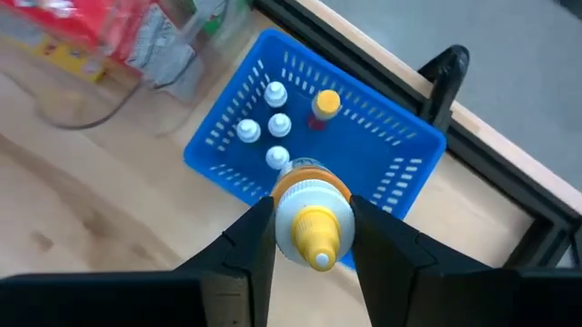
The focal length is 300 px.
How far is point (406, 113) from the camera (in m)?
0.212
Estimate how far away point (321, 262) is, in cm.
8.2
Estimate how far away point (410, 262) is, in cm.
6.2
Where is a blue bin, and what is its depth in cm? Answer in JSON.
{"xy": [382, 185], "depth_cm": 25.6}
